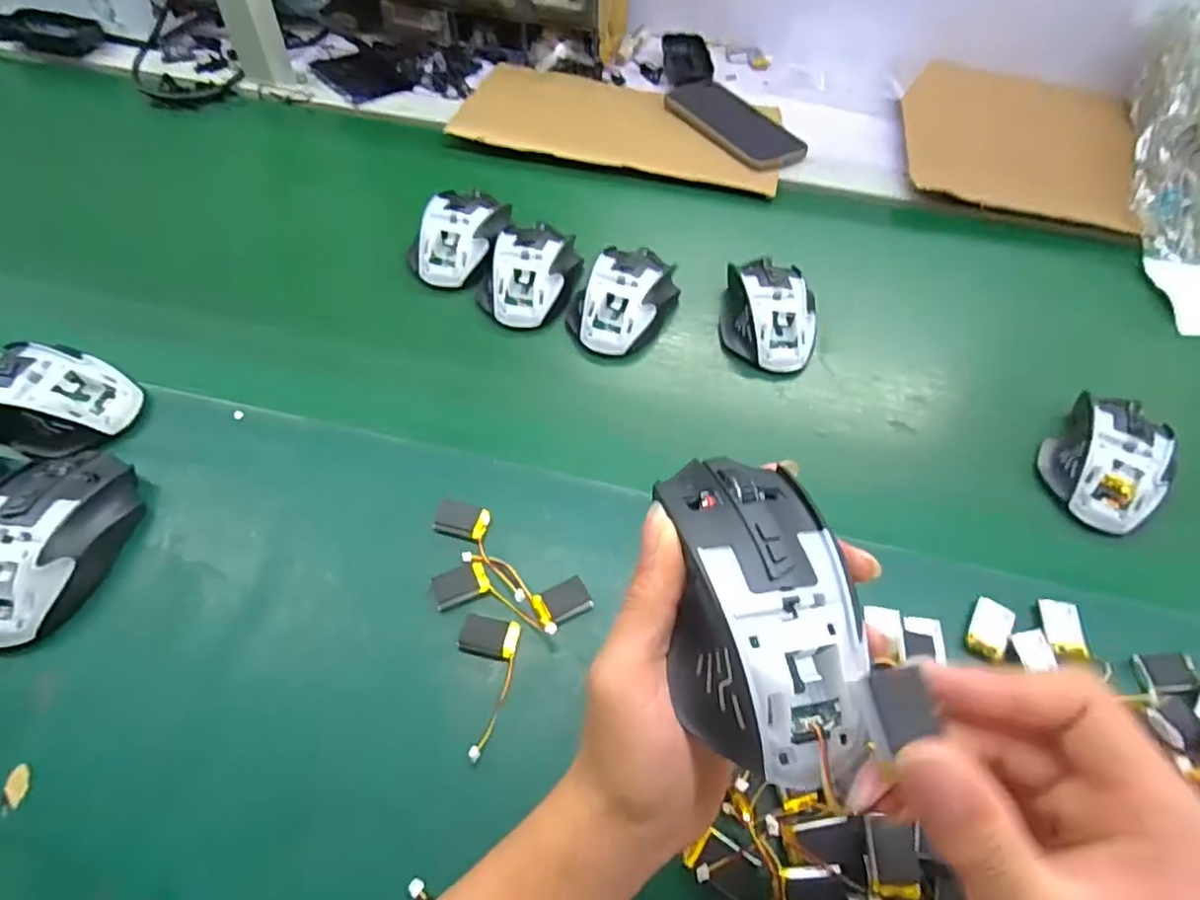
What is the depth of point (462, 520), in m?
0.389
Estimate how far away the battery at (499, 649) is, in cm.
34.1
